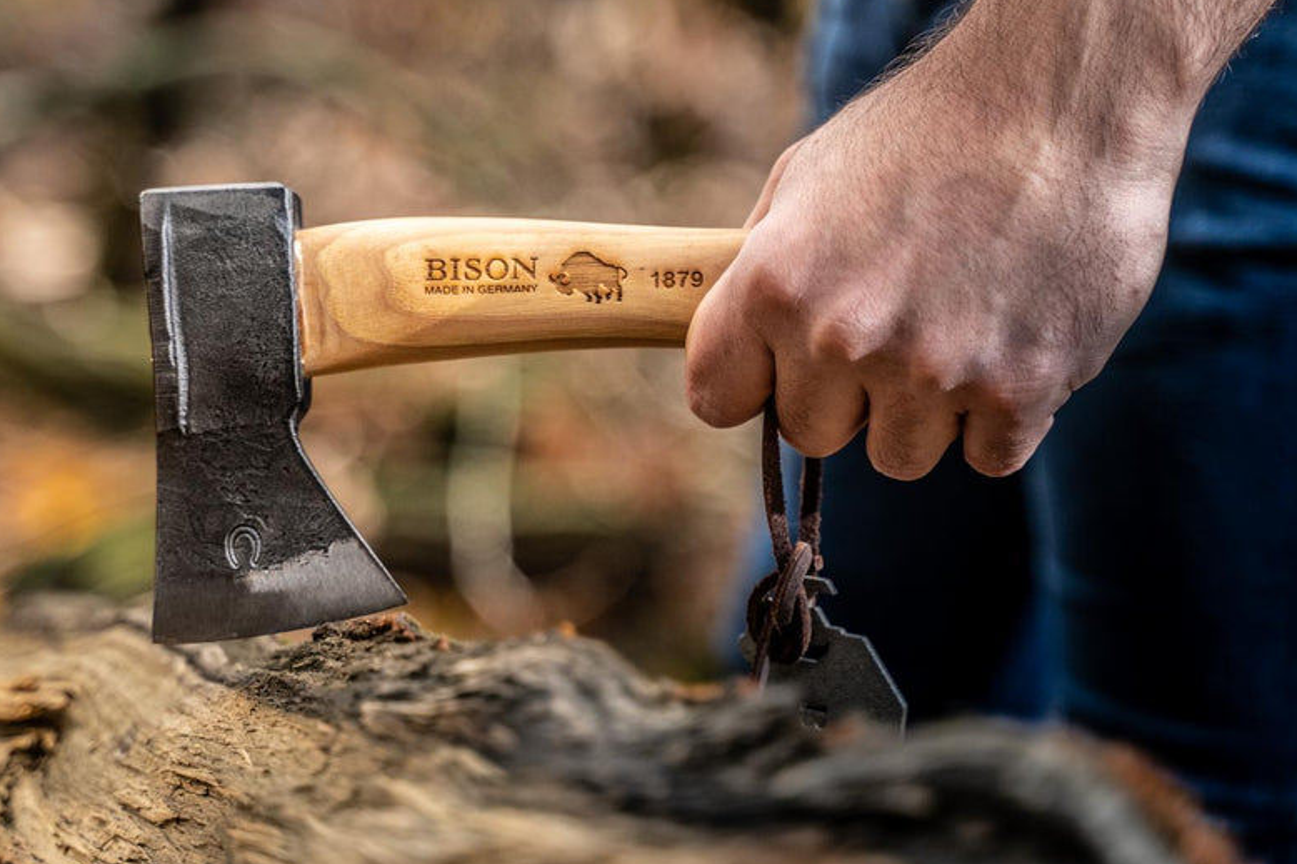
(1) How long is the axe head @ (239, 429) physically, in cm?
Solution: 12.7 centimeters.
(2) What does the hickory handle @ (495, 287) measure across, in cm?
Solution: 3.9 centimeters.
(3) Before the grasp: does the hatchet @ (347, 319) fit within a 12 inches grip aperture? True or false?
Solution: True.
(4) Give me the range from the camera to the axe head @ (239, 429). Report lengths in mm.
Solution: 494 millimeters.
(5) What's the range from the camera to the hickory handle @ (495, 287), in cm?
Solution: 51.0 centimeters.
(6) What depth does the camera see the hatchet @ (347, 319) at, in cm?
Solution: 50.9 centimeters.
